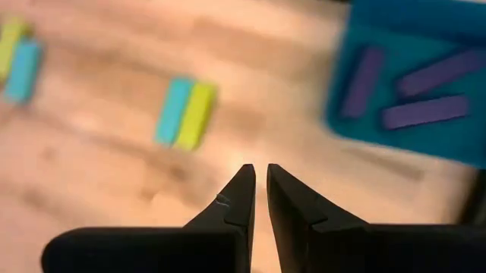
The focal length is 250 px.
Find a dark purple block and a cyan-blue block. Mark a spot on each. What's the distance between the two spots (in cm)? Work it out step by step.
Dark purple block: pixel (466, 61), depth ≈ 23.6 cm
Cyan-blue block: pixel (181, 86), depth ≈ 27.7 cm
Gap across the image ≈ 28.6 cm
Depth gap = 27.7 - 23.6 = 4.1 cm
Total distance = √(gap across the image² + depth gap²) = √(28.6² + 4.1²) = 28.9 cm
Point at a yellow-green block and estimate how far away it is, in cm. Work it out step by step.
Pixel: (203, 92)
Edge pixels: (185, 148), (206, 84)
Apparent size = √((206 - 185)² + (148 - 84)²) = 67 px
True size ≈ 7.6 cm
Depth = focal length · true size / apparent size = 250 · 7.6 / 67 = 28.4 cm
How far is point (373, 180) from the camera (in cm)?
26.7
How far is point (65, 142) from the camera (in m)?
0.316
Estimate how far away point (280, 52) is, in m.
0.274
